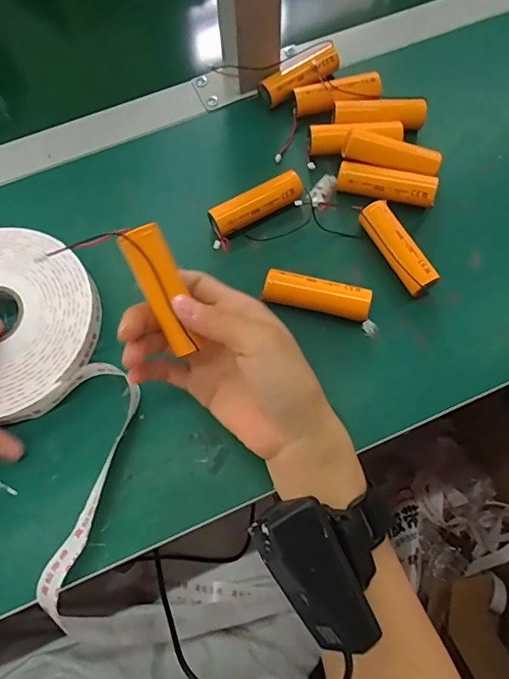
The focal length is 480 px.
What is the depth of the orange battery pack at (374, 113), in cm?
37.5
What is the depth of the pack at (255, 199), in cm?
35.6
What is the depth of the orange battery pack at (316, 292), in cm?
33.0
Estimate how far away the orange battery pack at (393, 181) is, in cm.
35.9
